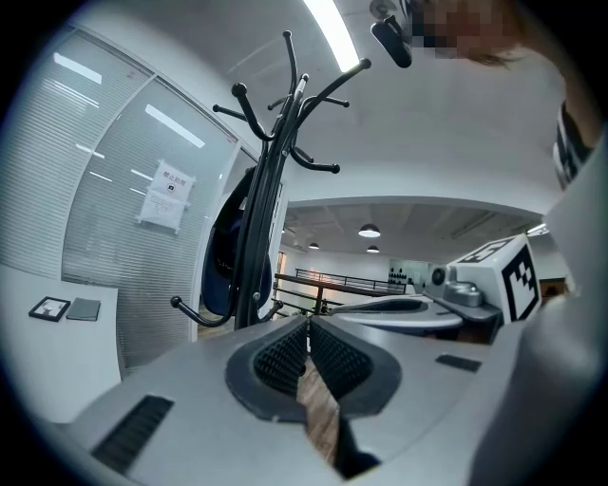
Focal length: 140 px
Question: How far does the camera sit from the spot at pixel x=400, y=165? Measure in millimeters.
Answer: 1527 millimeters

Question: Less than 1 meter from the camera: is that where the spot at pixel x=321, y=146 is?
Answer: No

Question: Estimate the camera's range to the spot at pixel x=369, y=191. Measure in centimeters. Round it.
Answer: 168 centimeters

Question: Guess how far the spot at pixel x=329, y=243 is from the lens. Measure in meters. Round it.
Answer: 4.16 meters

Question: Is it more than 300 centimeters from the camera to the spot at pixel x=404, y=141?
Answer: No

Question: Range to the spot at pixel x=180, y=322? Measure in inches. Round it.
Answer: 37 inches

